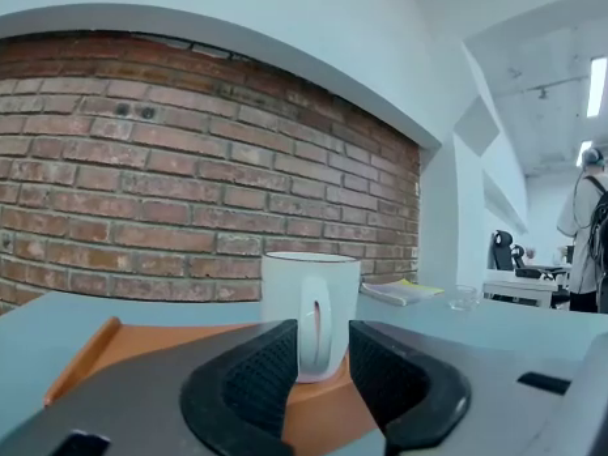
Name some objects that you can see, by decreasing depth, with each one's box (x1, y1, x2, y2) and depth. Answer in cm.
- black office chair: [490, 230, 514, 270]; 155.7 cm
- clear glass cup: [447, 285, 481, 311]; 51.9 cm

